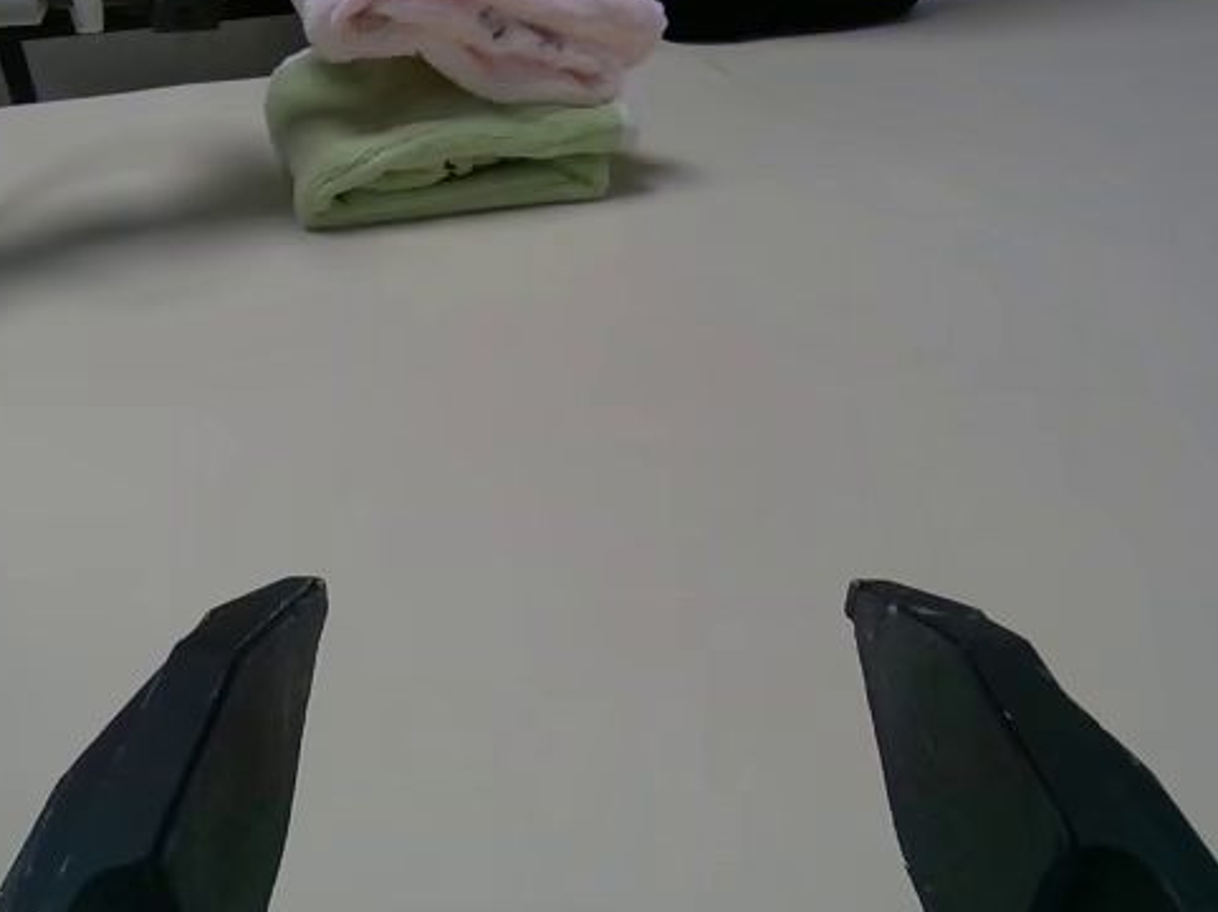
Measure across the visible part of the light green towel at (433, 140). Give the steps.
Real size ~ 17.9 cm
Endpoints: (274, 140), (622, 140)
Size in the image = 622 - 274 = 348 px
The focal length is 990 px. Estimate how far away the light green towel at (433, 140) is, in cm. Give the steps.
Distance from the camera = focal length * real size / size in the image = 990 * 17.9 / 348 = 50.9 cm
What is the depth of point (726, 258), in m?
0.459
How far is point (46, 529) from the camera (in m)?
0.297
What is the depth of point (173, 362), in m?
0.374
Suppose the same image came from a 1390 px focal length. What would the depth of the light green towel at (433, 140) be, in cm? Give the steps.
Distance from the camera = focal length * real size / size in the image = 1390 * 17.9 / 348 = 71.5 cm
